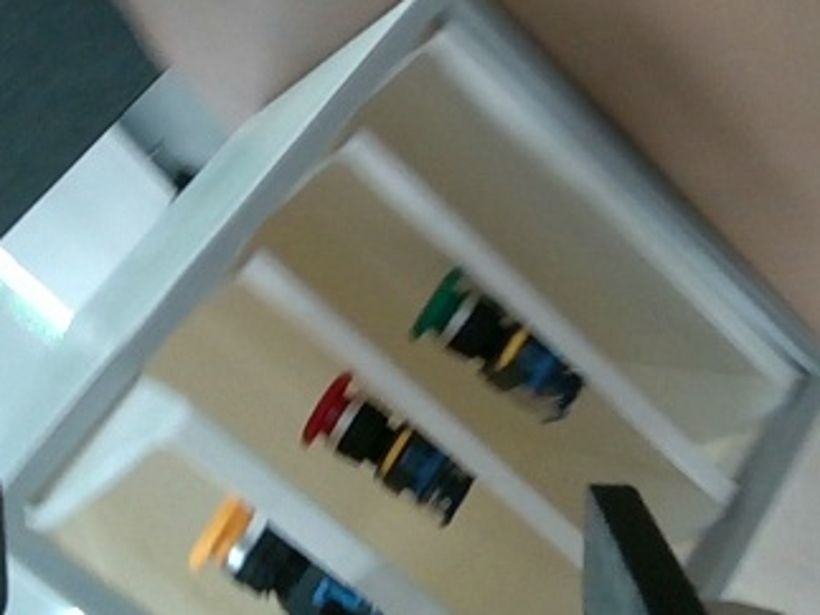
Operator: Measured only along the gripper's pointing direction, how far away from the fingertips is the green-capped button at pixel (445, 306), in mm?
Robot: The green-capped button at pixel (445, 306): 279 millimetres.
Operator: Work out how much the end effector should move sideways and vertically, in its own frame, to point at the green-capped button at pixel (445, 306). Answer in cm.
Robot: Shift 5.0 centimetres right and 2.7 centimetres down.
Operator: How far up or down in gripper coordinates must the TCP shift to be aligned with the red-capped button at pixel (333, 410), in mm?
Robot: It's 74 millimetres down in the gripper's frame.
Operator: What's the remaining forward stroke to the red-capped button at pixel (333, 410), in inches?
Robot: 10.9 inches more.
